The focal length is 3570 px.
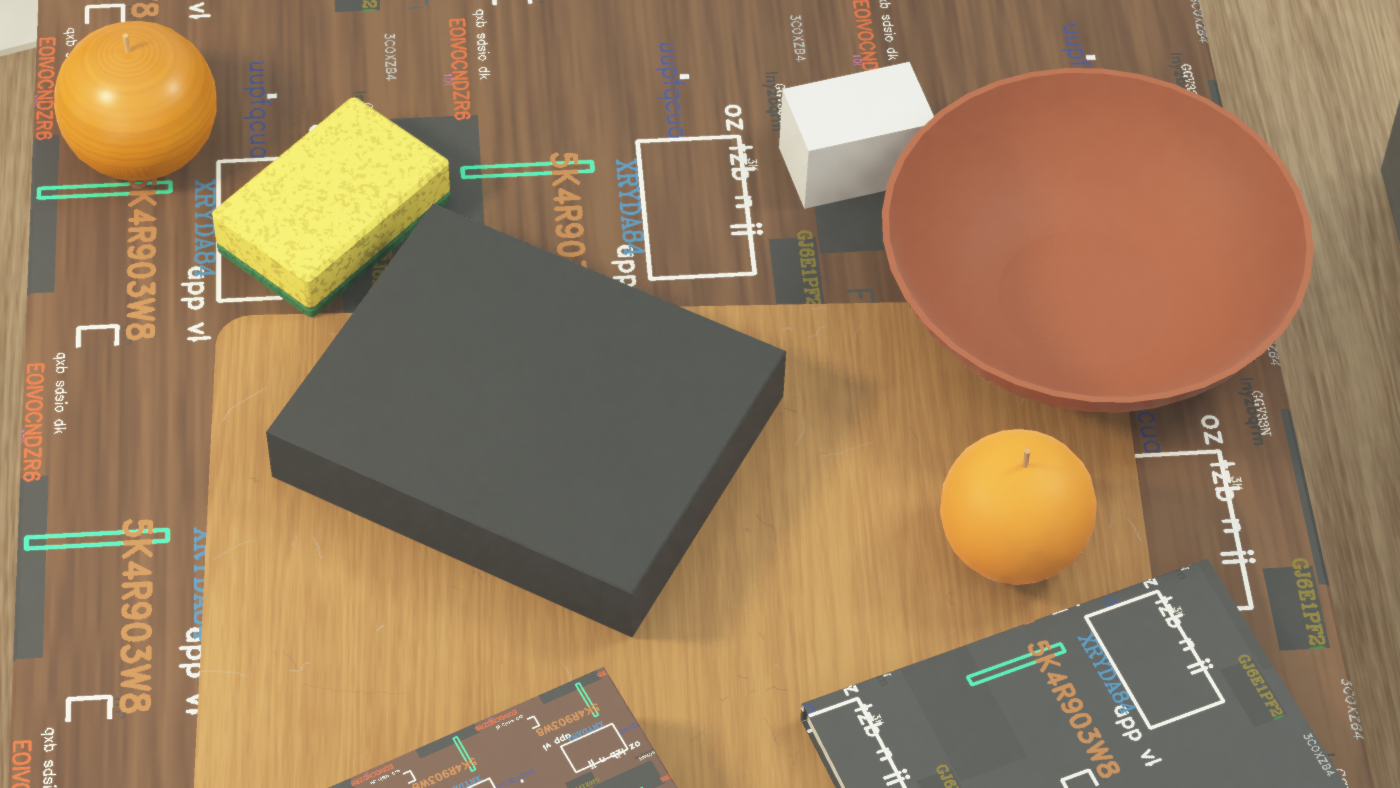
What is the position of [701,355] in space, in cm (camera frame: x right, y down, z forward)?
(0.1, -1.7, 153.9)

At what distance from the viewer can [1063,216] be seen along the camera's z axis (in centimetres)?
162.7

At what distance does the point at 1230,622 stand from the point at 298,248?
43.8cm

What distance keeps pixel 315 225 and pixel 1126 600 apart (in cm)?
39.5

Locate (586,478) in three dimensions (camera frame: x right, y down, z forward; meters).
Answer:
(-0.048, 0.035, 1.499)

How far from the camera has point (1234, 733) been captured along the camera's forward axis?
145.6 centimetres

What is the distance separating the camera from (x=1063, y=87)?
162.0cm

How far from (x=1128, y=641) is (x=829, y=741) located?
0.442 feet

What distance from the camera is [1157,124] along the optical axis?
1.621 m

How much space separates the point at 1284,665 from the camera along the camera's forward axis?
1.492 meters

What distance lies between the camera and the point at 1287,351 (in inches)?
97.34

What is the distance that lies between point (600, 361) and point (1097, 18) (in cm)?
33.4

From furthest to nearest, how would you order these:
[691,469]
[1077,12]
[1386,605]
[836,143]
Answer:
[1386,605], [1077,12], [836,143], [691,469]

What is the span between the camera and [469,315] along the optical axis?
1.549 metres

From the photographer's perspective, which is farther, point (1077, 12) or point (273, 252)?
point (1077, 12)

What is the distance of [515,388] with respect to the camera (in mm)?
1526

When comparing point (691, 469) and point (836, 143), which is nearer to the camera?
point (691, 469)
